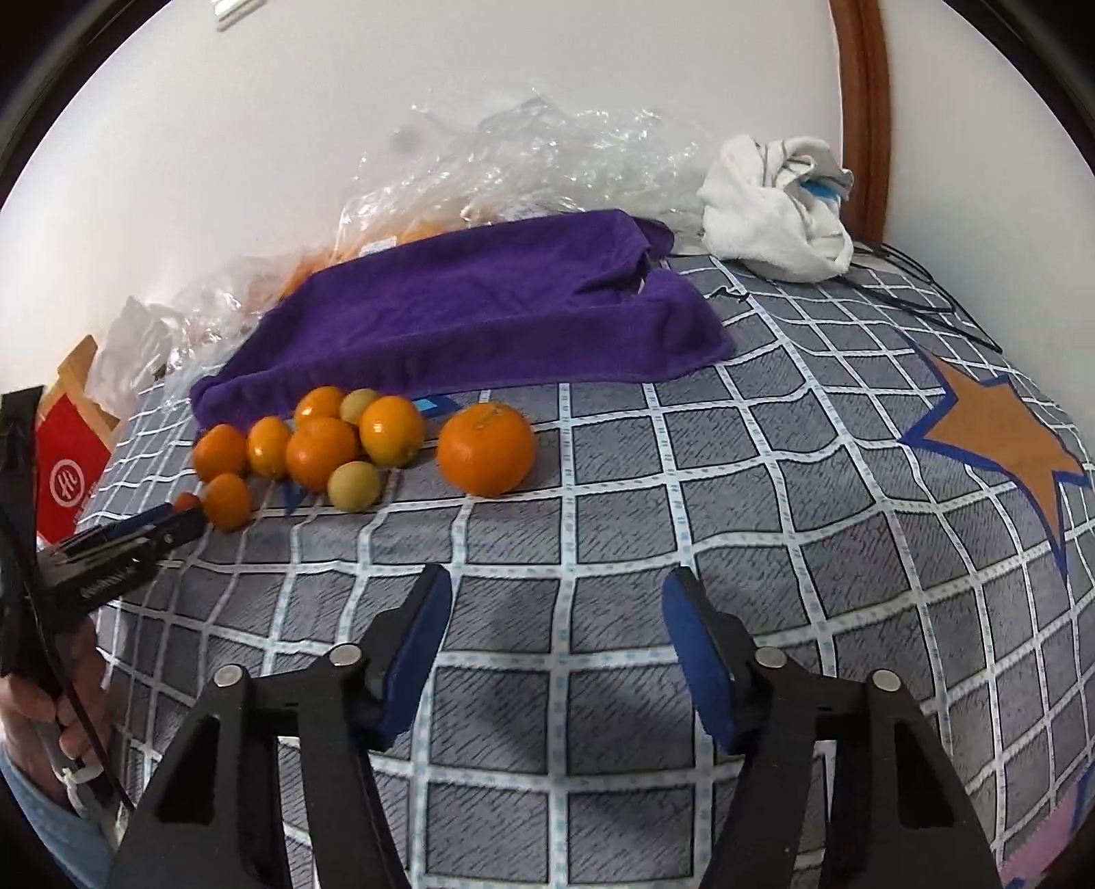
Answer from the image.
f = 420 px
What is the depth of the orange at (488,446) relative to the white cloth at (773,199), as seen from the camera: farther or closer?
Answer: closer
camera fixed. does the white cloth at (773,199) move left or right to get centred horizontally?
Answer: left
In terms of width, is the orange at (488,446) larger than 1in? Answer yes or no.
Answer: Yes
